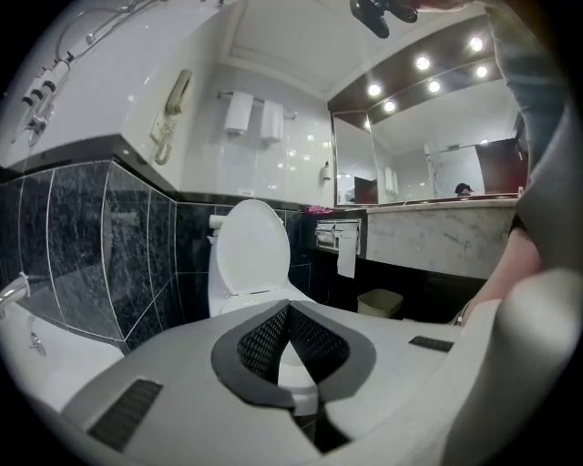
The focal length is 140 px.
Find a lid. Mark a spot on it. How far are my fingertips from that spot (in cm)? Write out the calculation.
Where the fingertips would meet: pixel (300, 294), depth ≈ 11.0 cm
Lid: pixel (253, 245), depth ≈ 64.7 cm
Ahead = object depth - fingertip depth = 64.7 - 11.0 = 53.7 cm
Right of the fingertips ≈ -18.5 cm
Down from the fingertips ≈ 1.2 cm
Straight-line distance = √(ahead² + right² + down²) = √(53.7² + (-18.5)² + 1.2²) = 56.8 cm
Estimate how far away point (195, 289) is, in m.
0.70
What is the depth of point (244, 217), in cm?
64.5
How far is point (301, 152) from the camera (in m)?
1.02
